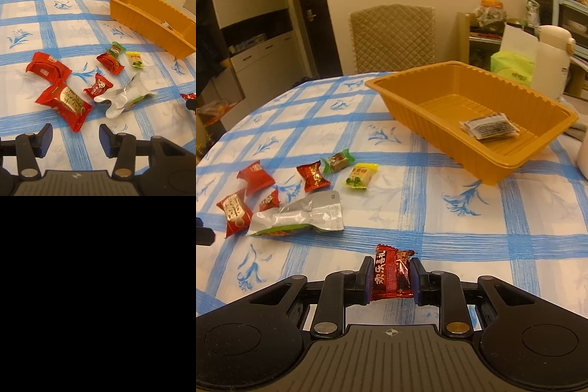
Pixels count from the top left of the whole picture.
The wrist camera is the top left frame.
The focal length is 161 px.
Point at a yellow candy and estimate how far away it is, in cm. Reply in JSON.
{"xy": [136, 59], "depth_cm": 28.8}
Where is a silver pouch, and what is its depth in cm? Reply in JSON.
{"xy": [121, 98], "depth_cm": 21.8}
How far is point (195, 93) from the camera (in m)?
0.29
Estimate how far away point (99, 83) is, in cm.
23.0
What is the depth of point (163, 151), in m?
0.08
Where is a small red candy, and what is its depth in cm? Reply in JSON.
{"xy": [98, 87], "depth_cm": 22.8}
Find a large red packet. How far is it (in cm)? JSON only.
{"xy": [64, 106], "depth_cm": 19.4}
